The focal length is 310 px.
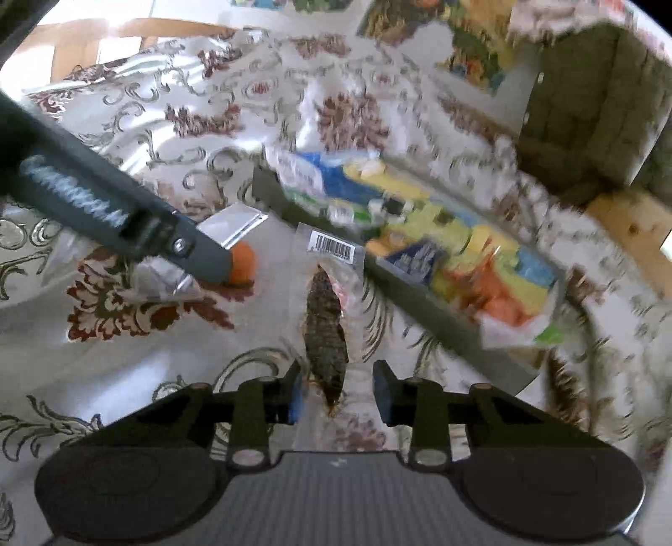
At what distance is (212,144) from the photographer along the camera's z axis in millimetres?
353

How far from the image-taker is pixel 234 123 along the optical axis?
43.3 cm

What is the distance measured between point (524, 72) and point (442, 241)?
3.198ft

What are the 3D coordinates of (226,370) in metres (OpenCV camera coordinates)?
(-0.071, 0.049, 0.181)

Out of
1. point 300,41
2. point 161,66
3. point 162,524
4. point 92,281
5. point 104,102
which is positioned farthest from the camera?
point 300,41

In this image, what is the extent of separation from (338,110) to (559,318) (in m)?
0.517

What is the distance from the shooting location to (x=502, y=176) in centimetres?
59.6

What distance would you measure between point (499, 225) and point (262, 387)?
44.0cm

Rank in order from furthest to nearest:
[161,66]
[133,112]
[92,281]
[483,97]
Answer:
[483,97] > [161,66] > [133,112] > [92,281]

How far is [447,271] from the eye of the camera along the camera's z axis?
0.877 feet

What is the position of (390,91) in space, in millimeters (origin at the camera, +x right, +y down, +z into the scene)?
(113, -444, 583)

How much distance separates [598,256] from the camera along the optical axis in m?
0.377

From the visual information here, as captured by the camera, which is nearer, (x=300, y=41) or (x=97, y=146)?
(x=97, y=146)

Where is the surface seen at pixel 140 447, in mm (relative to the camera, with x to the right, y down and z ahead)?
(-44, 34, 52)

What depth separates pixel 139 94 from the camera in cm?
32.6

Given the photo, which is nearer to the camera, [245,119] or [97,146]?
[97,146]

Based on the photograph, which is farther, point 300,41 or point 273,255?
point 300,41

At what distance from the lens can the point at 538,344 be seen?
201 mm

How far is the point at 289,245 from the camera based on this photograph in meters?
0.270

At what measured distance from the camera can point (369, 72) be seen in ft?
1.933

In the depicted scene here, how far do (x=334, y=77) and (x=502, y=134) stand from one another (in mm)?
557

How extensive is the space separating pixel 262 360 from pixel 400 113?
1.934 feet

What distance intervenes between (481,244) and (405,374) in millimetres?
273
